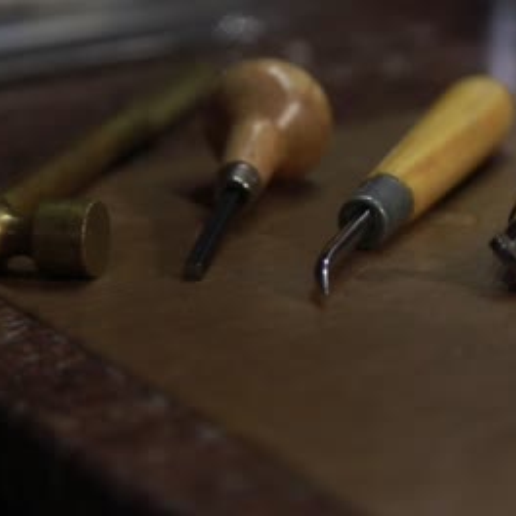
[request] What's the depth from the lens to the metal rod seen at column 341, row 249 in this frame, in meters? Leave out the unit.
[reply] 0.836
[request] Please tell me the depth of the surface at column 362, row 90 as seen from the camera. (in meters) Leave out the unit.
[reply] 1.136
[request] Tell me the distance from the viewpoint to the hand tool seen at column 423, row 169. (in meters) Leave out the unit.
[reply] 0.883
